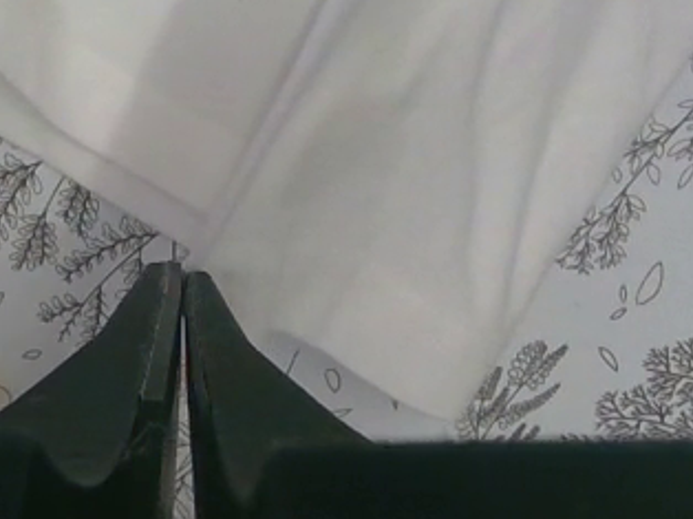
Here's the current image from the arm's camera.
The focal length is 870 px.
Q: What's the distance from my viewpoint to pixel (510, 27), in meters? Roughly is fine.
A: 0.19
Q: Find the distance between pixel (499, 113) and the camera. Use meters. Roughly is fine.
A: 0.19
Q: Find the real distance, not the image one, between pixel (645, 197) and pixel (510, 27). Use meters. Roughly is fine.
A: 0.06
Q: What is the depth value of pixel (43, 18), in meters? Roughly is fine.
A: 0.19
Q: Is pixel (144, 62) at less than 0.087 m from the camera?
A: no
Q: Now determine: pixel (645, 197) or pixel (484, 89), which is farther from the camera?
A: pixel (645, 197)
